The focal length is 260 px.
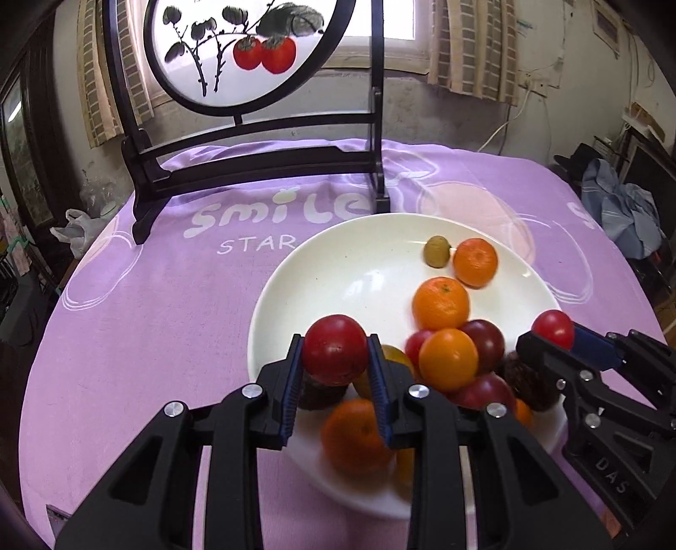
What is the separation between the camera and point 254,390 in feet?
0.26

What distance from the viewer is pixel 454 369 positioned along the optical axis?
0.12 m

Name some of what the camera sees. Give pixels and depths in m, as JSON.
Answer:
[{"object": "white plate", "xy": [339, 270], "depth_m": 0.229}, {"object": "small green fruit", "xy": [437, 251], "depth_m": 0.226}, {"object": "dark red tomato", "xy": [335, 349], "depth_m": 0.104}]

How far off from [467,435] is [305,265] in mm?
178

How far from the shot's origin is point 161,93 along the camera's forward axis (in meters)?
0.63

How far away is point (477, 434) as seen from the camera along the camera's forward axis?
6.2 cm

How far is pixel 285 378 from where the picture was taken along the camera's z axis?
8.9 centimetres

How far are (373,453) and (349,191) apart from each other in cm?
29.8

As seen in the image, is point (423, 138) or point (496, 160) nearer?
point (496, 160)

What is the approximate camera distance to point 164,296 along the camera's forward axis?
0.738 ft

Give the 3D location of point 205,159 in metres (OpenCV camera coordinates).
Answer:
(-0.238, -0.220, 0.404)

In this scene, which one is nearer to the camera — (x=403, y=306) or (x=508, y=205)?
(x=403, y=306)

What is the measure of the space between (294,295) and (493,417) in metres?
0.17

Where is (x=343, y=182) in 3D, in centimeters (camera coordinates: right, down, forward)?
(1.2, -13.4, 34.5)

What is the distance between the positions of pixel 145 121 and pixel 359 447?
1108 millimetres

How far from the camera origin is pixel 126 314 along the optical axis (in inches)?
8.21

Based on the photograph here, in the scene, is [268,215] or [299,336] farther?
[268,215]

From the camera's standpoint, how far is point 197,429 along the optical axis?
0.210ft
